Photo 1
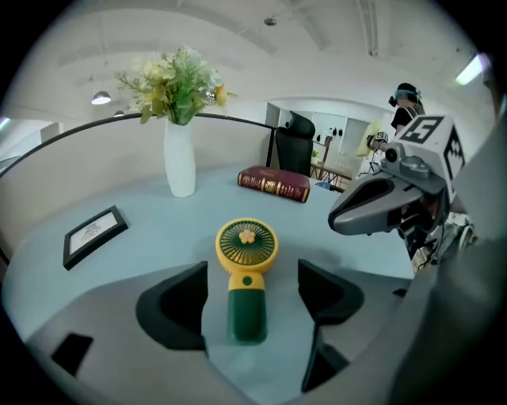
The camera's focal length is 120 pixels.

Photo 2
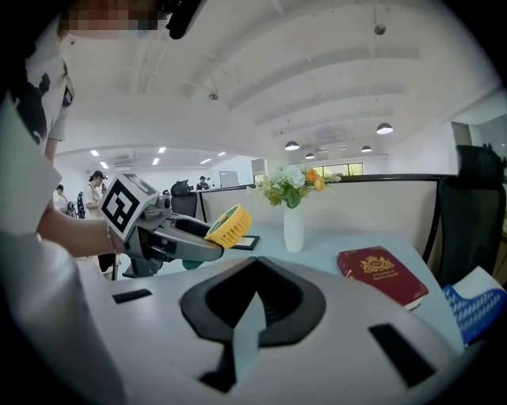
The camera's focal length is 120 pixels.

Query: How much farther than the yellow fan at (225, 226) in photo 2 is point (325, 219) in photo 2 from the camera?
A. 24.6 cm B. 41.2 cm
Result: B
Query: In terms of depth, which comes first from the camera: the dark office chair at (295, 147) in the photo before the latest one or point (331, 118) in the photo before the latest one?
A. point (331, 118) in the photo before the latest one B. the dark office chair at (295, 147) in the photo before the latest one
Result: B
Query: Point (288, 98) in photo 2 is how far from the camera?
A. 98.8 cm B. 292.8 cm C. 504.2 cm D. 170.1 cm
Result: B
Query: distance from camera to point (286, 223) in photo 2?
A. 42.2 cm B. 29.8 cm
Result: A
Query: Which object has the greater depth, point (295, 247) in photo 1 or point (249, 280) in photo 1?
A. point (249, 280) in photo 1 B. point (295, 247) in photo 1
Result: B
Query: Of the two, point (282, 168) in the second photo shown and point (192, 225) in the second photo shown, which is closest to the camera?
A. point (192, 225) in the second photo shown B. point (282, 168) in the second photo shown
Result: A
